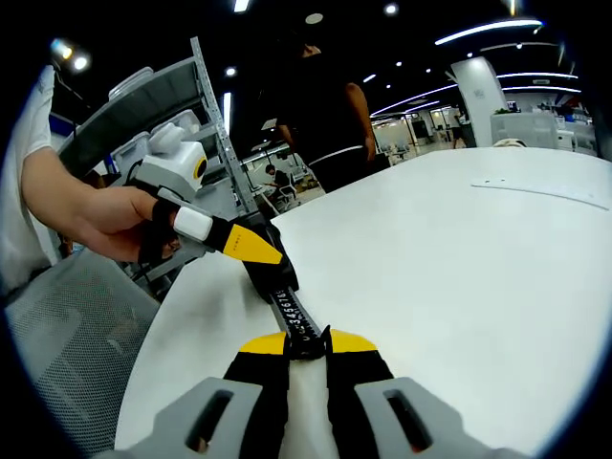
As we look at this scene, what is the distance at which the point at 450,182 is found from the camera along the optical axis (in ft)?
1.070

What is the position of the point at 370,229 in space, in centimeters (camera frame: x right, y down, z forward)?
(8.5, -1.1, 27.2)

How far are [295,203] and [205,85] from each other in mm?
3739

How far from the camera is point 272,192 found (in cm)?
431.6

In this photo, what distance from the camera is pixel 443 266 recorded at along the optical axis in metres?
0.144

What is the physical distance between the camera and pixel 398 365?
8.8 centimetres

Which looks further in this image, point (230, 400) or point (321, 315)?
point (321, 315)

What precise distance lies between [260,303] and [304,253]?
0.102m

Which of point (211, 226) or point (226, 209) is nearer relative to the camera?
point (211, 226)

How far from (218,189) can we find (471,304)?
1.219m

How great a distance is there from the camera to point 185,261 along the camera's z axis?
93.9 cm

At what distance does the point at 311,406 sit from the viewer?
3.23 inches

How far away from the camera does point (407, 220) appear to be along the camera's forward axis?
0.252m

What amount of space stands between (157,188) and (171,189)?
17mm

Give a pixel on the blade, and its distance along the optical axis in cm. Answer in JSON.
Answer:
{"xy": [289, 314], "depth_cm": 15.1}

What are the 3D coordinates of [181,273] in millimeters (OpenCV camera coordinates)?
(-334, 94, 450)

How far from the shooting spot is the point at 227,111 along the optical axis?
9.701 ft

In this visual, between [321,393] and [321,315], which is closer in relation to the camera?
[321,393]
